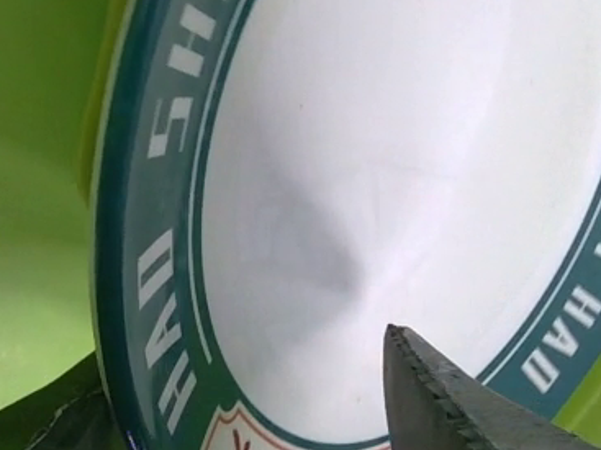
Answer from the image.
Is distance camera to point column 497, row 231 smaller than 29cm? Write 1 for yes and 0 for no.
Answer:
1
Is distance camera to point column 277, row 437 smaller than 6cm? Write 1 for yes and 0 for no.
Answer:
0
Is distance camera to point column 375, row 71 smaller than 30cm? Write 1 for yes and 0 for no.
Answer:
1
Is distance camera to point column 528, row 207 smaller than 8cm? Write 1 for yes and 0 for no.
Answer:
0
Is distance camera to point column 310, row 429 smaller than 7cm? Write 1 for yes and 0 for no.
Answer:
0
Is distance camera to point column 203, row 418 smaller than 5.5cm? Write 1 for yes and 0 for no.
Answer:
0
